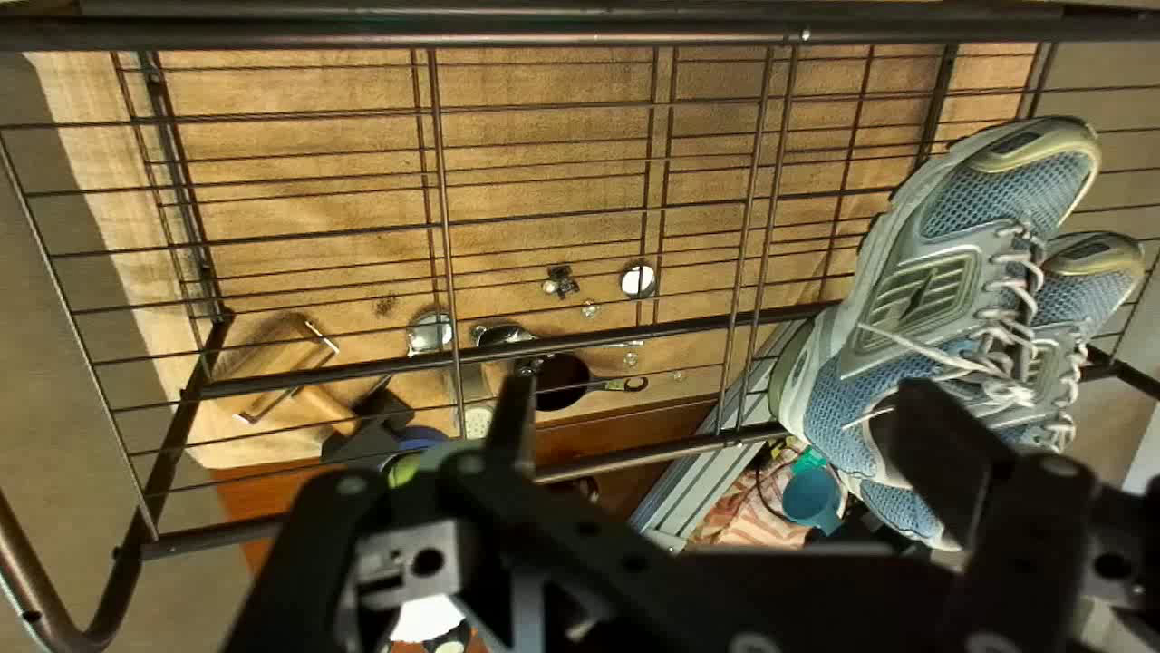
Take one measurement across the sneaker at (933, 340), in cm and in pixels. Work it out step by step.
Real size ~ 26.0 cm
Opposite edges: (840, 472), (1086, 126)
Size in the image = sqrt((1086 - 840)**2 + (472 - 126)**2) = 425 px
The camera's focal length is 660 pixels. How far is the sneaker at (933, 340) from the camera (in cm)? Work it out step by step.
Depth = focal length * real size / size in the image = 660 * 26.0 / 425 = 40.4 cm
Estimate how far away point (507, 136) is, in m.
0.655
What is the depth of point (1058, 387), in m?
0.449
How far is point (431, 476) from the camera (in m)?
0.118
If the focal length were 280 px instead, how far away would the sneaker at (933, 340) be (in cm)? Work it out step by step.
Depth = focal length * real size / size in the image = 280 * 26.0 / 425 = 17.1 cm
